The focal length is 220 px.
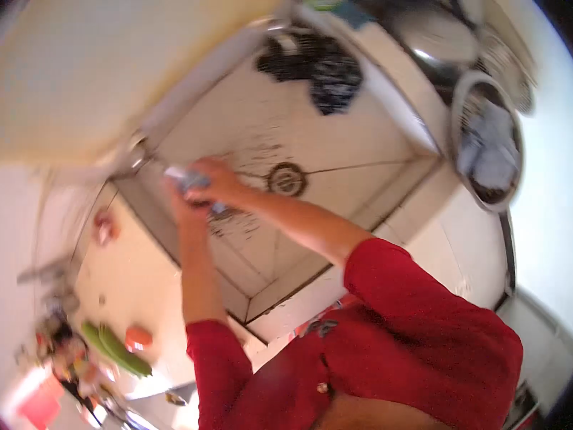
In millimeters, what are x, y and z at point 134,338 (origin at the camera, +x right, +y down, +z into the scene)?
(-524, 433, 534)

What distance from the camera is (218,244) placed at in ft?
2.03

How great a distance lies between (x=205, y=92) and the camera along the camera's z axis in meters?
0.51

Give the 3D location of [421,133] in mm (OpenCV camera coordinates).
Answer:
(336, -202, 443)

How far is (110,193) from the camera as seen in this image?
0.45 m

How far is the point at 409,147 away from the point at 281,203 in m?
0.43

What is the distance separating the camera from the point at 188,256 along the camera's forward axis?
373mm

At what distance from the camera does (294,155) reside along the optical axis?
0.58 metres

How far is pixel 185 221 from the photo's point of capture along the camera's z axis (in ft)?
1.31

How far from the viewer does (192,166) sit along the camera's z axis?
0.42 metres

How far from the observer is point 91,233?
45.7cm

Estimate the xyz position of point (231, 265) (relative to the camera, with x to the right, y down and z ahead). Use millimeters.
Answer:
(-165, 150, 634)

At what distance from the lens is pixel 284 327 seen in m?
0.55
